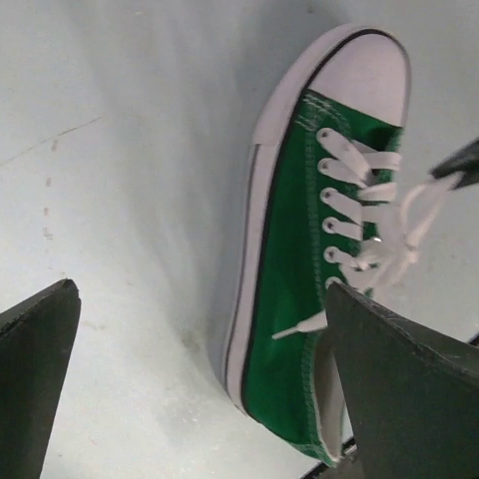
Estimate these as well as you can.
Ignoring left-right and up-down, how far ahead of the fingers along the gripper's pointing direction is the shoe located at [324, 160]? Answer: Close to 11.1 cm.
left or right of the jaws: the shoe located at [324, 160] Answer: Easy: right.
